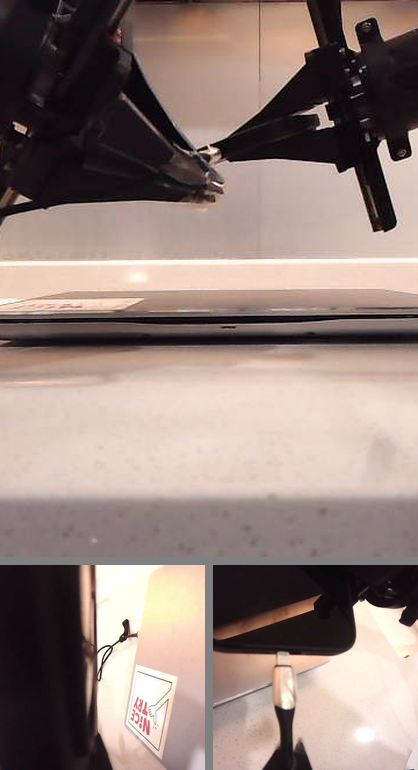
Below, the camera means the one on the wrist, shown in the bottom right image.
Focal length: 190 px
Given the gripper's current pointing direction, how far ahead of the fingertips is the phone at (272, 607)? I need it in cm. 2.2 centimeters.
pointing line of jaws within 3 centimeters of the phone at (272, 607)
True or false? False.
